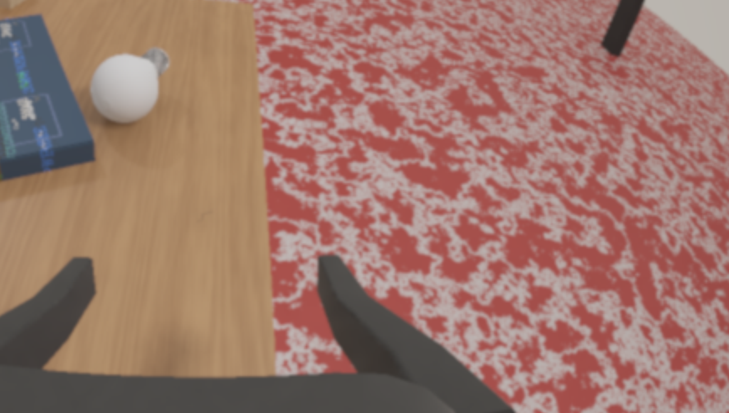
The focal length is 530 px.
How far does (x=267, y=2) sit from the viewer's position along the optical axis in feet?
7.08

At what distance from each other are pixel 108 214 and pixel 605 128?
90.41 inches

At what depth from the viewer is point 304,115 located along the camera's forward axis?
1604 millimetres

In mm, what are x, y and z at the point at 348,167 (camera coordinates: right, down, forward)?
(-45, -110, 1480)

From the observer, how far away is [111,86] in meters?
0.24

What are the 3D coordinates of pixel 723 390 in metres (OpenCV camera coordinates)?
(1.061, 0.549, 1.250)

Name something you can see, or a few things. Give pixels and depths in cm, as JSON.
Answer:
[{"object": "bulb", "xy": [128, 84], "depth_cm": 24.7}]

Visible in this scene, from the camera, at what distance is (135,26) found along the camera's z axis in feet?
1.15

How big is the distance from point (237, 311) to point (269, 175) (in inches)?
46.22

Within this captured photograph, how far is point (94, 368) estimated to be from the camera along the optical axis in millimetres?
171

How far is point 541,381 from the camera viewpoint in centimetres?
113.2

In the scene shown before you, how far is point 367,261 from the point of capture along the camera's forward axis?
124.8 centimetres

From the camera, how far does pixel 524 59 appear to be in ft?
8.06

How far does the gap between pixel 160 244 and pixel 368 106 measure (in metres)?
1.56
